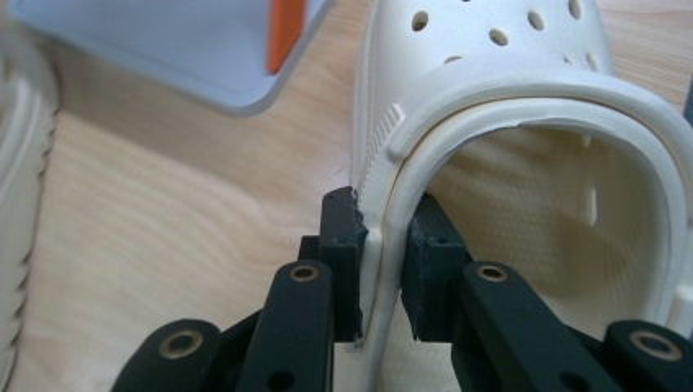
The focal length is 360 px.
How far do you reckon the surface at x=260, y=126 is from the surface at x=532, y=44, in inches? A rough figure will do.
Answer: 7 in.
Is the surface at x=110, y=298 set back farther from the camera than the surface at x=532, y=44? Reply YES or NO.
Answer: YES.
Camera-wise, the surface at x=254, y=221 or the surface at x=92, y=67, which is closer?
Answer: The surface at x=254, y=221.
